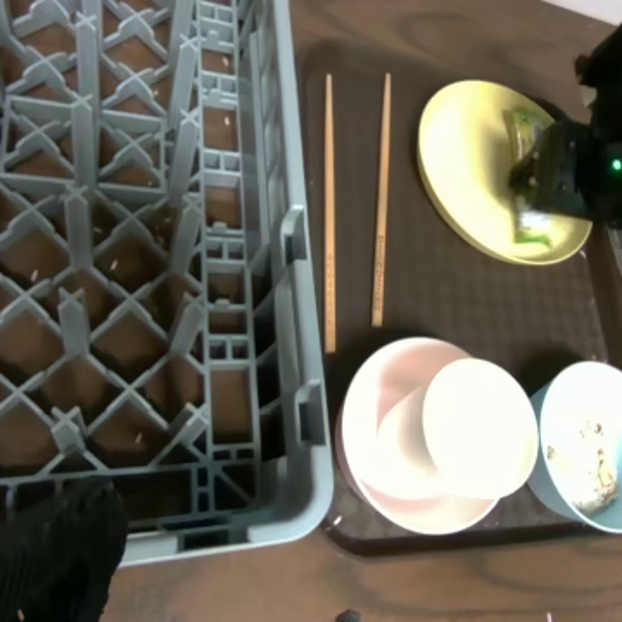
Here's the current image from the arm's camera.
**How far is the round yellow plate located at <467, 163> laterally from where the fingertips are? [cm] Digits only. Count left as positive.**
-8.2

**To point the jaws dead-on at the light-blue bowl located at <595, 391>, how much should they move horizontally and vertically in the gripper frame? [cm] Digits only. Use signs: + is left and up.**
[-17.4, -17.7]

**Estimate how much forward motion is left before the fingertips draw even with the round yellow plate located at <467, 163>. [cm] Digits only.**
43.4

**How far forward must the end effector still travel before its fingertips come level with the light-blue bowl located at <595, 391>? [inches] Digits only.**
11.7

